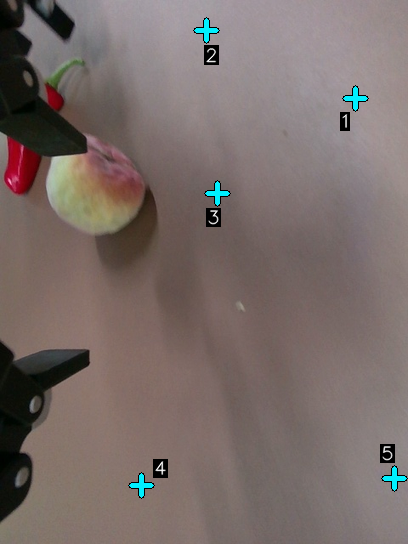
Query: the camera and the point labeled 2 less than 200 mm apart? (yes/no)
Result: no
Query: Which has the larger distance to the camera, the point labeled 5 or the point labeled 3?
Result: the point labeled 3
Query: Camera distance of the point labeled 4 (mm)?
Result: 227 mm
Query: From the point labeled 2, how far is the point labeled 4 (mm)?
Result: 371 mm
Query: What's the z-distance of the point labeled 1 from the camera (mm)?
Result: 204 mm
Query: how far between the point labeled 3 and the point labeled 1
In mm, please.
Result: 107 mm
